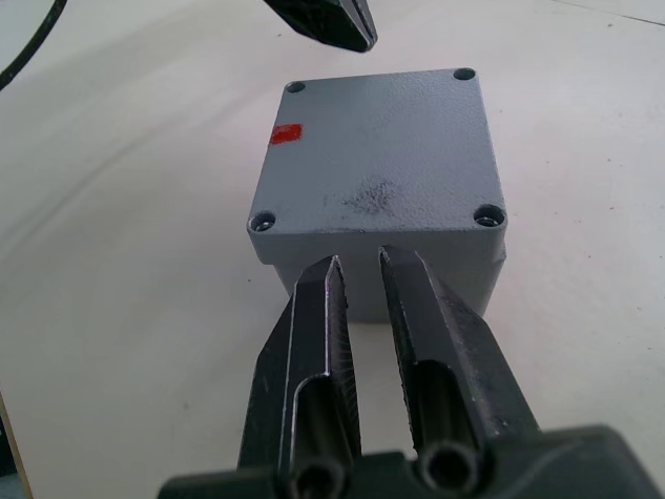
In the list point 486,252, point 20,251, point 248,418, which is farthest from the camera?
point 20,251

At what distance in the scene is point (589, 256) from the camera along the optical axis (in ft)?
0.50

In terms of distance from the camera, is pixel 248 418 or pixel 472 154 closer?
pixel 248 418

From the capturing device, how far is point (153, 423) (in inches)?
5.52

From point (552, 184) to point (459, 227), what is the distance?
0.10 metres

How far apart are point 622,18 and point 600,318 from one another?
0.731 ft

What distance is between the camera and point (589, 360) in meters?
0.13

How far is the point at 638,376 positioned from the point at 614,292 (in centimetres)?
3.0

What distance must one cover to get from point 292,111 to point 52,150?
7.47 inches

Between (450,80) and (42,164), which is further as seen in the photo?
(42,164)

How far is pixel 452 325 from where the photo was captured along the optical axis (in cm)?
6.9

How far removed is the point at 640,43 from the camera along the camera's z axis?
0.23 metres

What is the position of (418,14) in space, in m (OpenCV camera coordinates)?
(0.057, -0.155, 0.269)

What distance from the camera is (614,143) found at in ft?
0.61

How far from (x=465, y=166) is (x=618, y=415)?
0.09 metres

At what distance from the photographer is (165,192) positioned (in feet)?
0.68

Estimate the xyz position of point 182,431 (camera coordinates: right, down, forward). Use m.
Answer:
(-0.051, 0.061, 0.138)

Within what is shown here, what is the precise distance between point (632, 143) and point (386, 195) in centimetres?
15.1

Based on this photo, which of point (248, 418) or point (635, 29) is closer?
point (248, 418)

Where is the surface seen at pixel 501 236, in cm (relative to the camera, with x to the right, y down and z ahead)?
(4.1, -0.3, 9.9)

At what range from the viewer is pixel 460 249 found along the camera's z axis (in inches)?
4.05

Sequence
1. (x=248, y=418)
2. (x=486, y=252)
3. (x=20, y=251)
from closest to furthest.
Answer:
(x=248, y=418) < (x=486, y=252) < (x=20, y=251)

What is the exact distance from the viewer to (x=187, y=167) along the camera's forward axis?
218 mm
